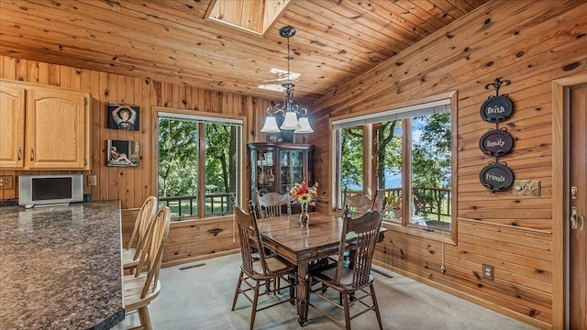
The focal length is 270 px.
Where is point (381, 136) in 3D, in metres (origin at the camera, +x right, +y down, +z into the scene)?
(1.27, -0.42, 3.98)

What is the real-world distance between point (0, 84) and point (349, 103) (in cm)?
398

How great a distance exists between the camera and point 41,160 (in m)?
2.82

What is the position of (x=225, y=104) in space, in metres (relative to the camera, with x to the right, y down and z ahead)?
(-1.06, -0.93, 4.25)

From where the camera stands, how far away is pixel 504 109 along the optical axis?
101 inches

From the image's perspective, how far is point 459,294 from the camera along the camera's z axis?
114 inches

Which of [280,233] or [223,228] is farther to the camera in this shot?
[223,228]

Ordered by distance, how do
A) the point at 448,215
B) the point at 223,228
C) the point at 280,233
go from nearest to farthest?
the point at 280,233 < the point at 448,215 < the point at 223,228

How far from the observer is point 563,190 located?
229 centimetres

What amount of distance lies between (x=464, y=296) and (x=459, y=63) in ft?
8.03

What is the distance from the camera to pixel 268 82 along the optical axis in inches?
159

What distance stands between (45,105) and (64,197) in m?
0.97

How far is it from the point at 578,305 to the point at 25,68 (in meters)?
5.73

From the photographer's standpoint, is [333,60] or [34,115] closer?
[34,115]

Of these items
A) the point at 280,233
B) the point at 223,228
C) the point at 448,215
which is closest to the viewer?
the point at 280,233

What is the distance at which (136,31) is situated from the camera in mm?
2703

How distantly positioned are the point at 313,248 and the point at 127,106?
298 centimetres

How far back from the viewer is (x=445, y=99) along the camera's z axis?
3059mm

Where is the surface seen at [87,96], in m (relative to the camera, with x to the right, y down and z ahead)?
(-2.28, -0.76, 3.04)

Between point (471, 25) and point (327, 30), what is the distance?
57.9 inches

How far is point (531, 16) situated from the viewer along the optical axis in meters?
2.46

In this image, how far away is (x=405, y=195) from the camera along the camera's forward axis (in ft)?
11.8

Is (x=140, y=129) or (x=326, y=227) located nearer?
(x=326, y=227)
